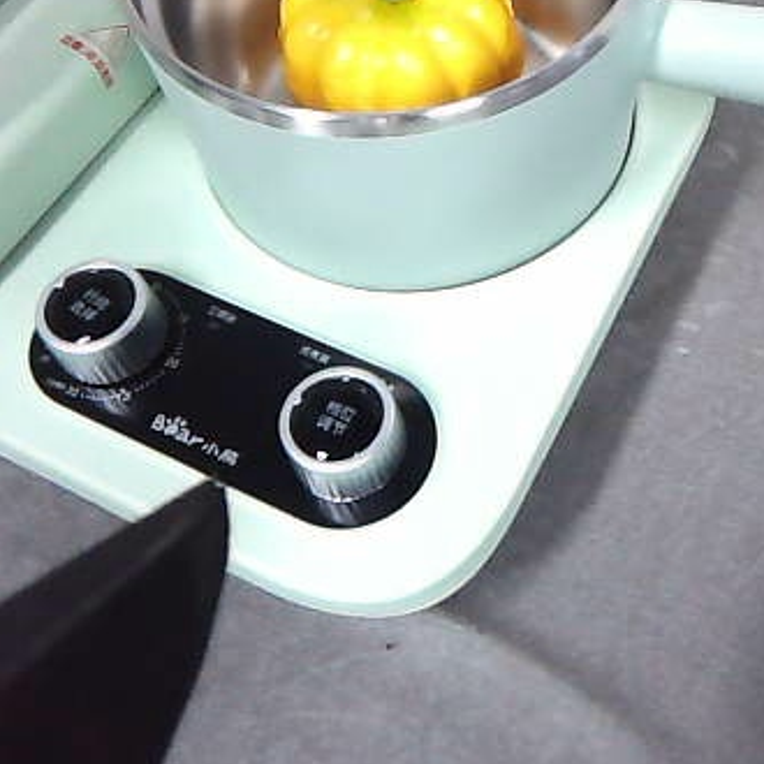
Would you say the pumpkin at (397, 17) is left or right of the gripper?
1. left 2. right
1

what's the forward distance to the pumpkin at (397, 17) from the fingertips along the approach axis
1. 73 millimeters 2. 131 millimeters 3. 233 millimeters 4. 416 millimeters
3

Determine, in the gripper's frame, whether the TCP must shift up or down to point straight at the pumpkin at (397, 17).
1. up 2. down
1

